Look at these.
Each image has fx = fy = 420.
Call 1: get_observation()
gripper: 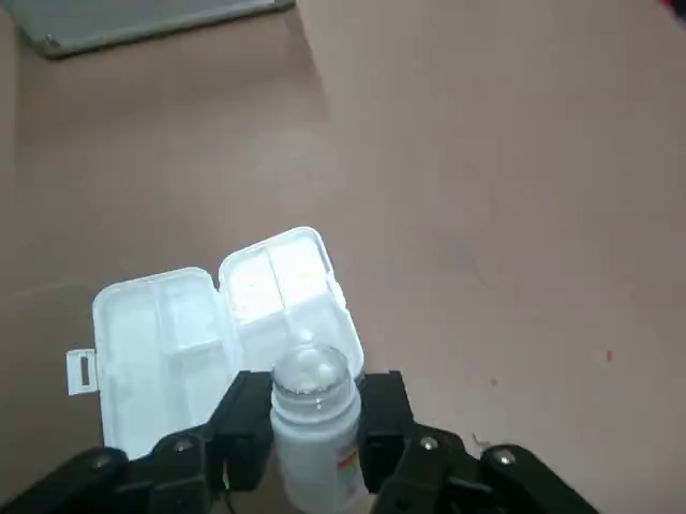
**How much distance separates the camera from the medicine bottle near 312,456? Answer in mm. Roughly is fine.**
121

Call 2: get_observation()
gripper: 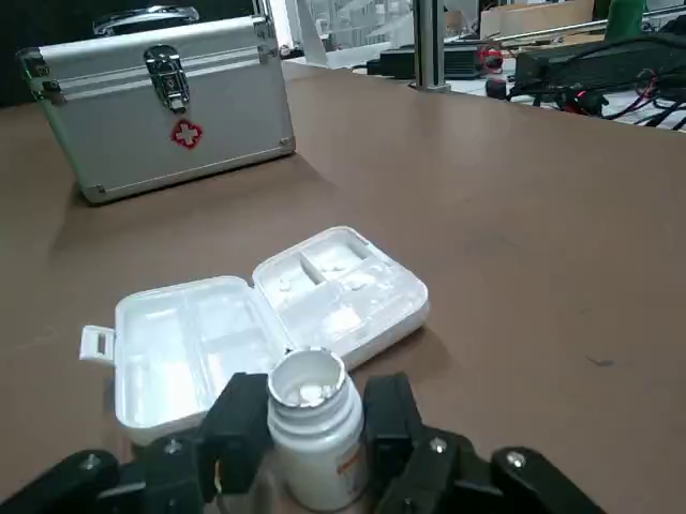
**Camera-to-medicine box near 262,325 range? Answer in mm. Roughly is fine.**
226

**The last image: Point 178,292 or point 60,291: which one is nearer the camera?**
point 178,292

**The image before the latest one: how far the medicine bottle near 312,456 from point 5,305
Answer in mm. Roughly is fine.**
290

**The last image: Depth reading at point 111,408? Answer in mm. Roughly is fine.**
206

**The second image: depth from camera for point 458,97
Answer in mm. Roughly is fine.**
689

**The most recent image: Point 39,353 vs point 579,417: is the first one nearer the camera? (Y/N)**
N

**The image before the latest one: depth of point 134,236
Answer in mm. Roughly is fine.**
311

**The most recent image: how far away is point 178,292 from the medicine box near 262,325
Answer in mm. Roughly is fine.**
65

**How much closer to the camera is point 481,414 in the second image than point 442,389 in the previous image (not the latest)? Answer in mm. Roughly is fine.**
84

